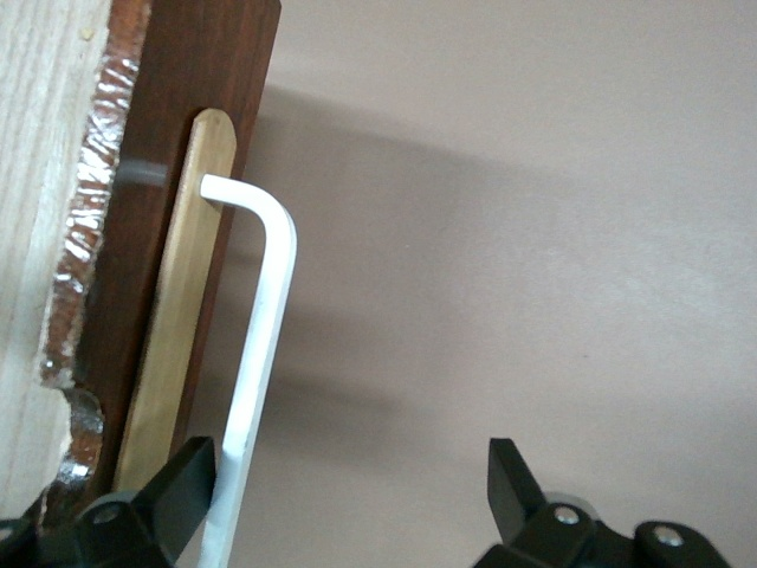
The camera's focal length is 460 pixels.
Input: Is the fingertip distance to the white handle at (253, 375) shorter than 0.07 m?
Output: Yes
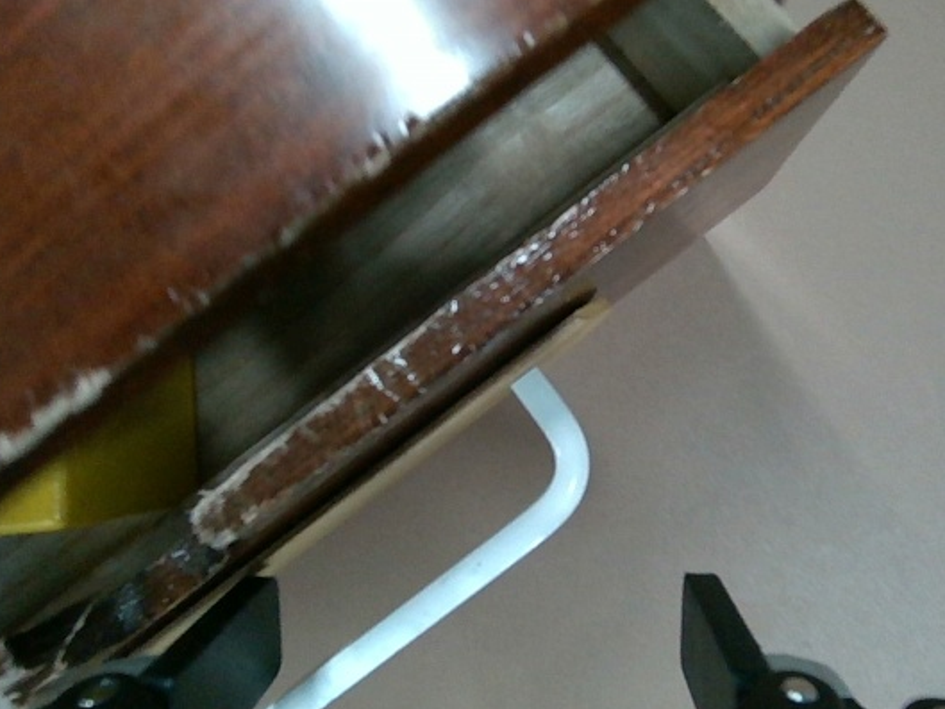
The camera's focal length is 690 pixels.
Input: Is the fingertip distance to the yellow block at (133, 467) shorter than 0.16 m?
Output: Yes
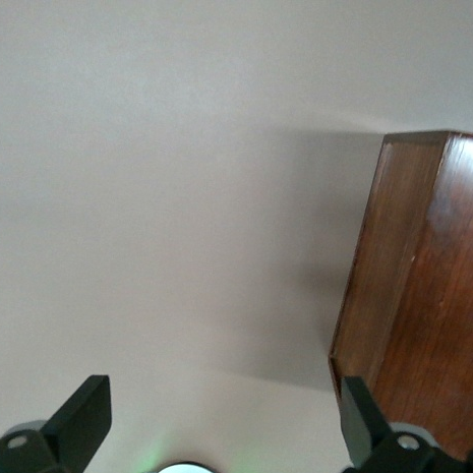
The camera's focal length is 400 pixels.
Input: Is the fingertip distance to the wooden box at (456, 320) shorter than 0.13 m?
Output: No
